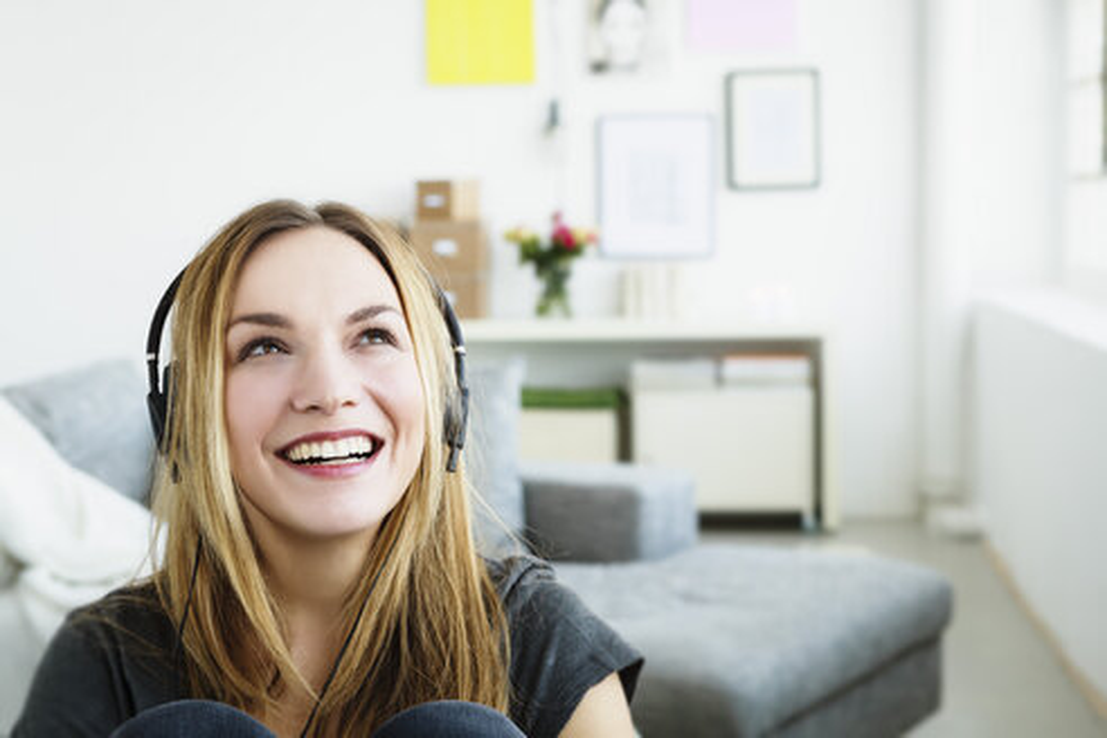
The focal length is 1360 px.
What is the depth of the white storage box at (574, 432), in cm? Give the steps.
Opposite edges: (519, 435), (618, 435)
Real size: about 33.8 cm
Size in pixels = 618 - 519 = 99 px
Distance from the camera = focal length * real size / size in pixels = 1360 * 33.8 / 99 = 464.3 cm
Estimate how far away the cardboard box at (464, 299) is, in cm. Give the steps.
Opposite edges: (442, 289), (489, 289)
Real size: about 16.1 cm
Size in pixels = 489 - 442 = 47 px
Distance from the camera = focal length * real size / size in pixels = 1360 * 16.1 / 47 = 465.9 cm
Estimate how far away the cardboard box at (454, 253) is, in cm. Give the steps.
Opposite edges: (413, 246), (488, 246)
Real size: about 25.9 cm
Size in pixels = 488 - 413 = 75 px
Distance from the camera = focal length * real size / size in pixels = 1360 * 25.9 / 75 = 469.7 cm
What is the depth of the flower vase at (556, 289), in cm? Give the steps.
Opposite edges: (555, 263), (554, 317)
Real size: about 19.0 cm
Size in pixels = sqrt((555 - 554)^2 + (317 - 263)^2) = 54 px
Distance from the camera = focal length * real size / size in pixels = 1360 * 19.0 / 54 = 478.5 cm
